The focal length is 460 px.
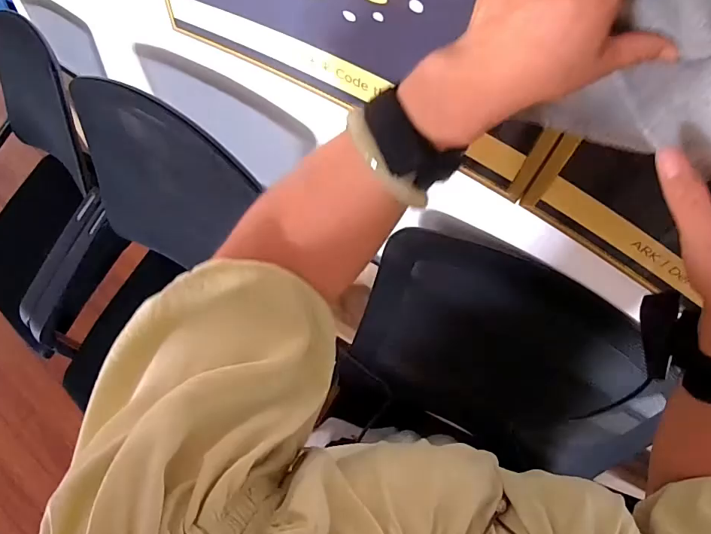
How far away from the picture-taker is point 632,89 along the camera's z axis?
230mm

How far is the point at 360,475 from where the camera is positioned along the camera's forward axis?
22.6 centimetres

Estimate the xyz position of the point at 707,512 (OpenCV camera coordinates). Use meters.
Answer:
(0.233, 0.171, 0.214)

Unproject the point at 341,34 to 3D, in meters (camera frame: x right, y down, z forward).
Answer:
(-0.019, -0.212, 0.388)

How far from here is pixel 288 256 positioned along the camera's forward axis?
0.912 ft

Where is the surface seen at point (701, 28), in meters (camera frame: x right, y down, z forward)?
(0.162, -0.119, 0.154)

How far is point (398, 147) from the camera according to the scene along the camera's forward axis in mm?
243

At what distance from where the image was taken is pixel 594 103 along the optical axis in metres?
0.259

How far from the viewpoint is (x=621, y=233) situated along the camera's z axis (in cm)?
38.4

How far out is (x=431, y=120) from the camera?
239 millimetres

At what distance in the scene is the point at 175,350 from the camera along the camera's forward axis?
245mm

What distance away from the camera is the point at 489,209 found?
0.553 m
